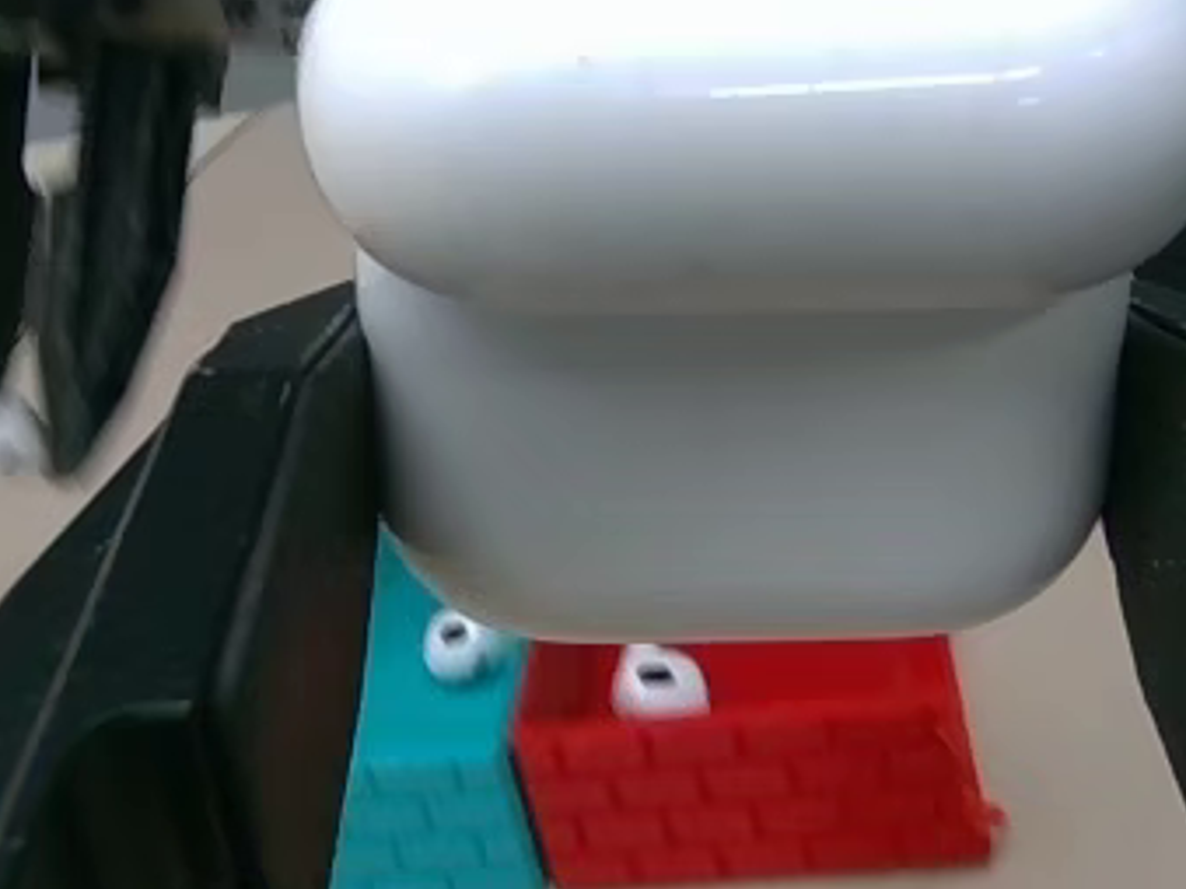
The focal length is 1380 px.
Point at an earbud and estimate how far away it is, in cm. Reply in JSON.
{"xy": [655, 680], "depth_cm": 25.0}
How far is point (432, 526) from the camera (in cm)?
9.0
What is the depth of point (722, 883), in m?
0.227
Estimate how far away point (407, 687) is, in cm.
27.3
